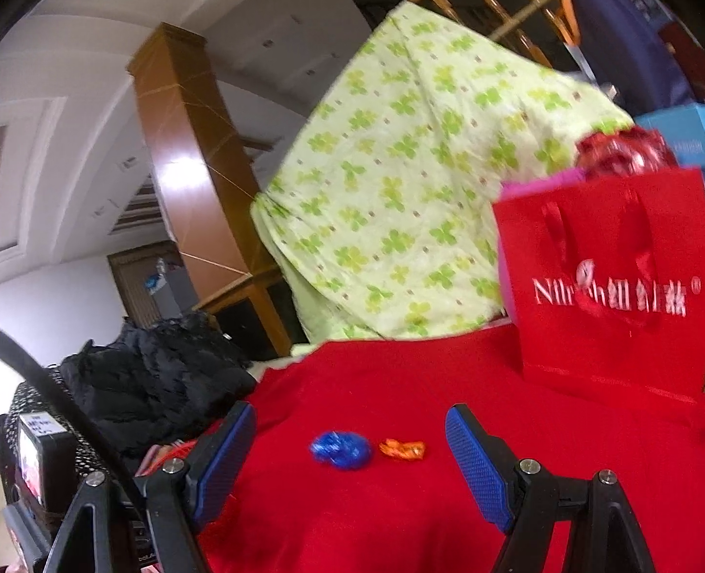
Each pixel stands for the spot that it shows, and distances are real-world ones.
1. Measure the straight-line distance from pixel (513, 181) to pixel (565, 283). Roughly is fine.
about 46 centimetres
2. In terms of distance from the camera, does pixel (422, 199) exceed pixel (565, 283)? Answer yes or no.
yes
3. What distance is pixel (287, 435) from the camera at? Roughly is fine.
about 67 centimetres
